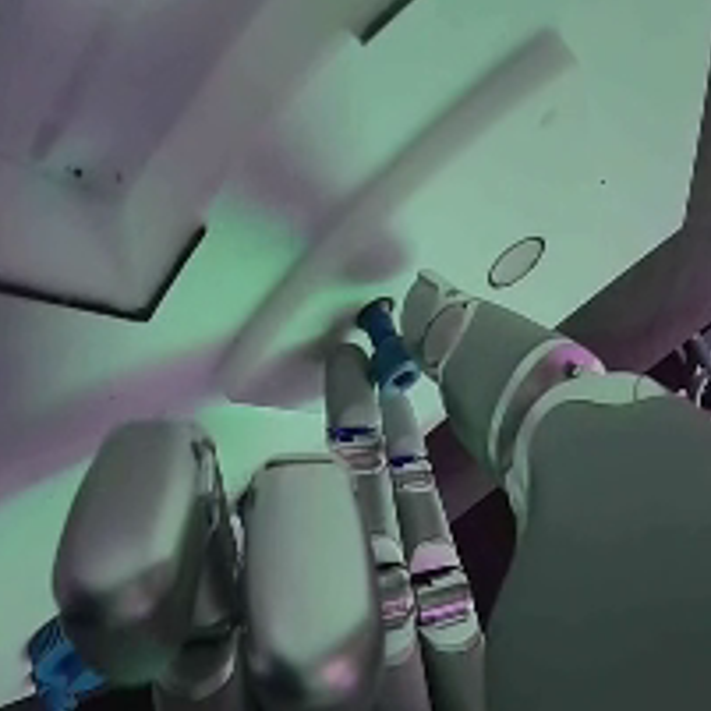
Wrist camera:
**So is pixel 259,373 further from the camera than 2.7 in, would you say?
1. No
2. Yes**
2. Yes

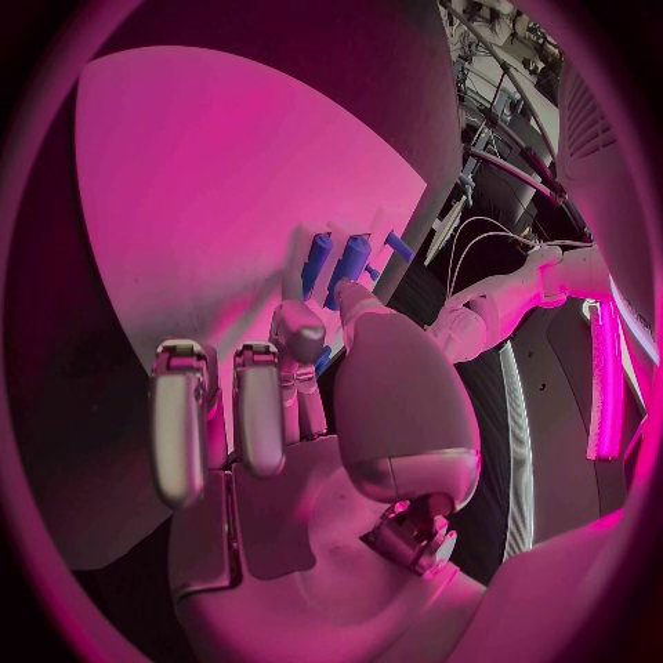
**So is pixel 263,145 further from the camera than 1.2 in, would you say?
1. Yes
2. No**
1. Yes

